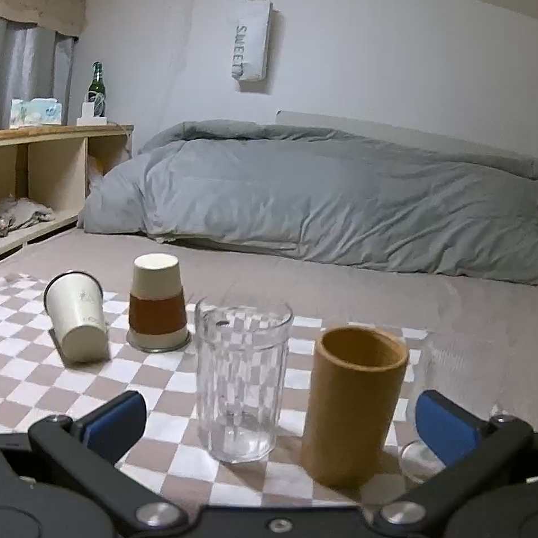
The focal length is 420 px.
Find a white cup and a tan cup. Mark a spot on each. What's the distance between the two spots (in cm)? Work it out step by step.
White cup: at (73, 294), depth ≈ 46.1 cm
Tan cup: at (370, 378), depth ≈ 27.7 cm
Gap across the image ≈ 31.8 cm
Depth gap = 46.1 − 27.7 = 18.4 cm
Straight-line distance = √(gap across the image² + depth gap²) = √(31.8² + 18.4²) = 36.7 cm
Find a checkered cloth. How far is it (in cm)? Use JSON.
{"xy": [11, 381], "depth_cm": 38.7}
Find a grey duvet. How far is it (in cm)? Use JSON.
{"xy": [326, 195], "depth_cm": 117.1}
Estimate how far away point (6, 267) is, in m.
0.785
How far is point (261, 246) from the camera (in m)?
1.151
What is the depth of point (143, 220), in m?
1.151
